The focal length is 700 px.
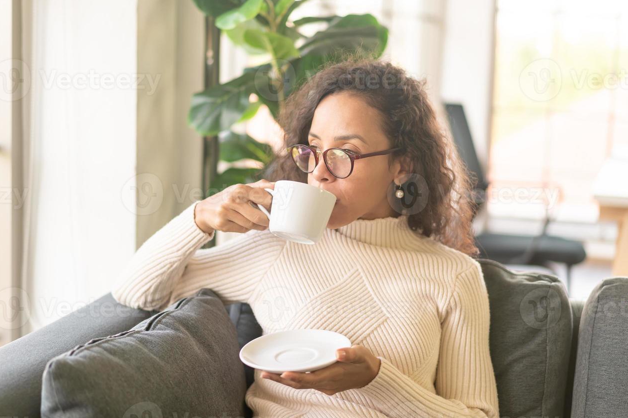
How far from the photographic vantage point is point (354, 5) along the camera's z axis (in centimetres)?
387

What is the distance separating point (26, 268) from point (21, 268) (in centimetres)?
2

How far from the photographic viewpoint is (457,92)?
197 inches

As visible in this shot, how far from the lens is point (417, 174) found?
164cm

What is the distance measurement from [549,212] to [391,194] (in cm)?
354

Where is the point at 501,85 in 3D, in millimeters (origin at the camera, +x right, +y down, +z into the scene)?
(1374, -909, 5131)

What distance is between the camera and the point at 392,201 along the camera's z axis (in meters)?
1.64

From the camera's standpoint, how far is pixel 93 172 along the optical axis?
7.87 feet

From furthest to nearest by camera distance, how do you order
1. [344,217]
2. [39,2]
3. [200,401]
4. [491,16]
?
[491,16] > [39,2] > [344,217] > [200,401]

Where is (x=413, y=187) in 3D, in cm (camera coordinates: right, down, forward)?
(23, -5, 164)

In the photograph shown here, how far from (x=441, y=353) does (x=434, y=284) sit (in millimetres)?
150

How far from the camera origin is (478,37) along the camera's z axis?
16.1 feet

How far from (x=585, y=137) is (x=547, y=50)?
691mm

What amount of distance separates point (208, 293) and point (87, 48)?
1.17m

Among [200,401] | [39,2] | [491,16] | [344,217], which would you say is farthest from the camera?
[491,16]

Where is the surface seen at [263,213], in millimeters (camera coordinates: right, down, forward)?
(-106, 10, 1458)

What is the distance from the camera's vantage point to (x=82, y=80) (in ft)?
7.71

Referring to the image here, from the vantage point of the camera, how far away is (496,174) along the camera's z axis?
5248mm

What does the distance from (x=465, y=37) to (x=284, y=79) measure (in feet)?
9.53

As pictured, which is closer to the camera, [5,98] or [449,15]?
[5,98]

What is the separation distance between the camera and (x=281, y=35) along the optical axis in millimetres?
2276

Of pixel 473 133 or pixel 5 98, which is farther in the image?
pixel 473 133

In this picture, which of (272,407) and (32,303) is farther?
(32,303)
